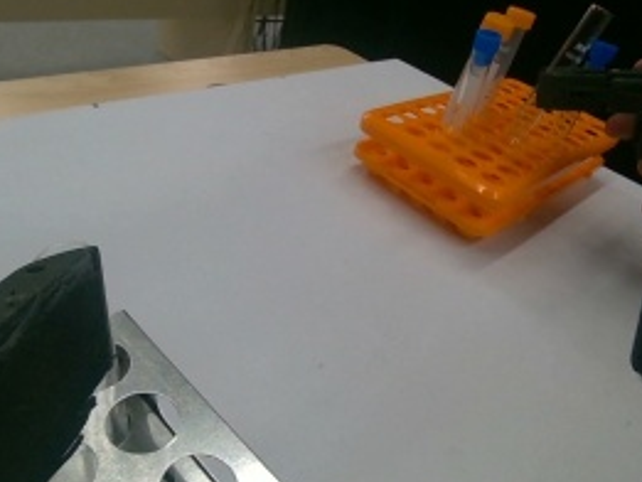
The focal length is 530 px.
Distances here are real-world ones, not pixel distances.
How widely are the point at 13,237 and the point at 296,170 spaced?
0.645 ft

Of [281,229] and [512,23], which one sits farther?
[512,23]

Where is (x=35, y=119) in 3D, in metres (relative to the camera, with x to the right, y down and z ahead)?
(-0.204, -0.087, 0.377)

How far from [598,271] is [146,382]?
0.345 metres

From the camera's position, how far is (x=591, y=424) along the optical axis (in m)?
0.269

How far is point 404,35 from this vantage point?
140.4 cm

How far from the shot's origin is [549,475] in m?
0.239

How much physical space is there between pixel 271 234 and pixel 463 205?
0.139 m

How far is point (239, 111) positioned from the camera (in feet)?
1.507

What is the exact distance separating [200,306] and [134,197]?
0.328 ft

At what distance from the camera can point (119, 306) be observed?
0.852ft

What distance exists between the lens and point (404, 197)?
40.5 cm

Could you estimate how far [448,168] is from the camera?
35.7 centimetres

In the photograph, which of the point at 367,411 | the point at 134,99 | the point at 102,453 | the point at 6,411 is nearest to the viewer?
the point at 6,411

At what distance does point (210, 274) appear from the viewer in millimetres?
293

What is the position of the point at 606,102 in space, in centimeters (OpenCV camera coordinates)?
(17.8, -8.7, 33.6)

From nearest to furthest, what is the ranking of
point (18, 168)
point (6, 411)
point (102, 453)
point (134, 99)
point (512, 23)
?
point (6, 411) < point (102, 453) < point (18, 168) < point (512, 23) < point (134, 99)

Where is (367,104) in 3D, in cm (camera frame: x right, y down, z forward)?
(4.6, -13.6, 53.5)

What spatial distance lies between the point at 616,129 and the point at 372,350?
262 millimetres

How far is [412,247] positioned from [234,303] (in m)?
0.134

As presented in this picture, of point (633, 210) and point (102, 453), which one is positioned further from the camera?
point (633, 210)

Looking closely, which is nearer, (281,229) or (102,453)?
(102,453)

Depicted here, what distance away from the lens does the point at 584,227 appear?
1.423 ft
